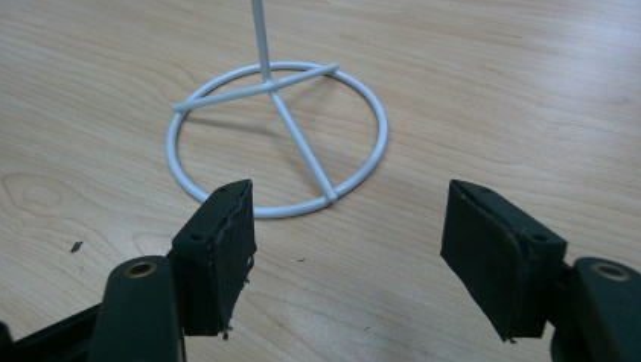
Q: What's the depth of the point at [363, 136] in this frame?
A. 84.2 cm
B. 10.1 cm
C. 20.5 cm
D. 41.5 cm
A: C
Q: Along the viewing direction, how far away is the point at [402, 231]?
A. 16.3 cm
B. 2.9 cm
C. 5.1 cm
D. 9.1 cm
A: A
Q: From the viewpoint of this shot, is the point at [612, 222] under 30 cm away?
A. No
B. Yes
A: B
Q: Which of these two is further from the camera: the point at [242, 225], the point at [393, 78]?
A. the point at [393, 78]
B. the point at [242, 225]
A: A
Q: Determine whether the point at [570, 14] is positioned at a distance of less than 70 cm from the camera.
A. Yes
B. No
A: A
